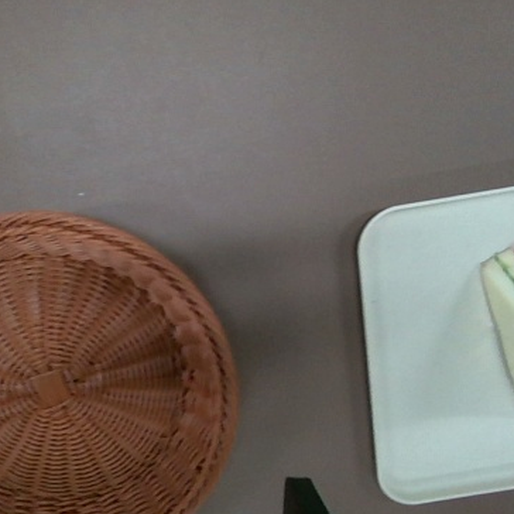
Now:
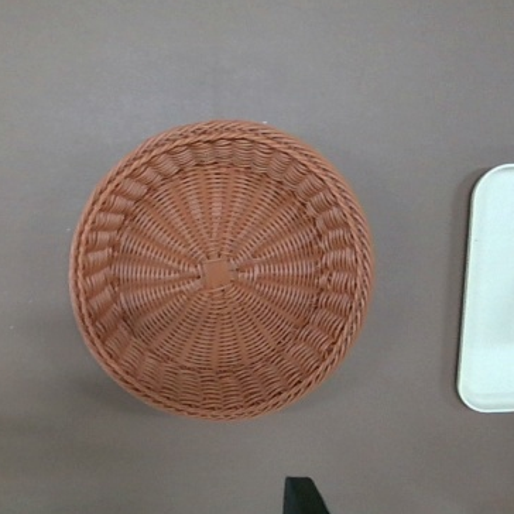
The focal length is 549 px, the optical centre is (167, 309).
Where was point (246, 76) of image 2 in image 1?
[47, 141]
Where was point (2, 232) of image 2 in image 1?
out of view
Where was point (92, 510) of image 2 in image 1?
out of view
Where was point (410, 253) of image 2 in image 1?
[293, 327]
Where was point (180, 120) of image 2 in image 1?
out of view
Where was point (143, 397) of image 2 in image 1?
out of view
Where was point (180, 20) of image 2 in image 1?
out of view
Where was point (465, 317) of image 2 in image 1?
[374, 395]
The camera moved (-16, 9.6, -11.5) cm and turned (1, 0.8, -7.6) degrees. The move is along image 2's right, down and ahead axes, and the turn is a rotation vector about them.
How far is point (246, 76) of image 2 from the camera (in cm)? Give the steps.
Match in image 1: (47, 141)
Lens distortion: small
Without the rotation = (47, 141) rotated by (-1, -0.8, 7.6) degrees = (62, 136)
Parallax in x = 62 - 246 = -184 px
Pixels from centre = 62 - 167 = -105 px
Depth = (focal length · move right - pixels from centre · move ahead) / parallax = (549 · (-16) - (-105) · (-11.5)) / (-184) = (-8784 - 1207.5) / (-184) = -9991.5 / (-184) = 54.3 cm
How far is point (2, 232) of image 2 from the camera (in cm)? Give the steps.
Match in image 1: out of view, so can't triangulate
Depth ≈ 58.1 cm
